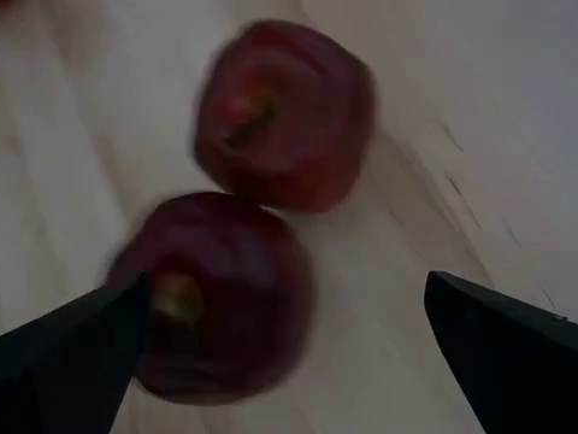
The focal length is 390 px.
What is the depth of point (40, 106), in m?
0.247
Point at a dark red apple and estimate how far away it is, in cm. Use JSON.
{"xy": [218, 252], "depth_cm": 11.7}
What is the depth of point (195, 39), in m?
0.223
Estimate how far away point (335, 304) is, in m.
0.174
